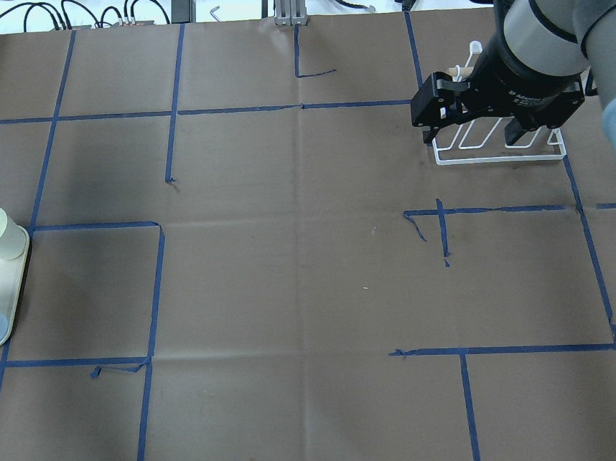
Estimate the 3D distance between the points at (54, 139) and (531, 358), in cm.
93.5
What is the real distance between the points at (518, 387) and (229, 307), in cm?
45.9
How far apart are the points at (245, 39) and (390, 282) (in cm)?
59.9
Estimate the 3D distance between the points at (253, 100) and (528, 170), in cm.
53.1
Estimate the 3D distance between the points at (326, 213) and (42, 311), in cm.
50.7
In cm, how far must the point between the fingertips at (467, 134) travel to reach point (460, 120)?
7.4
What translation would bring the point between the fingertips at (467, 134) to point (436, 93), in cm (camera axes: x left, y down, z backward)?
6.4, -1.9, 10.0
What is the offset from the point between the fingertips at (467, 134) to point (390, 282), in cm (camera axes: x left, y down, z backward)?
3.0, 19.5, -27.1
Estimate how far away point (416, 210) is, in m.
0.875
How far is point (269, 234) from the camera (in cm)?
87.1
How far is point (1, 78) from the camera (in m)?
1.056
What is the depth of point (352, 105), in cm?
98.1
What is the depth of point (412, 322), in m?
0.798
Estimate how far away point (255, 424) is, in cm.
74.9
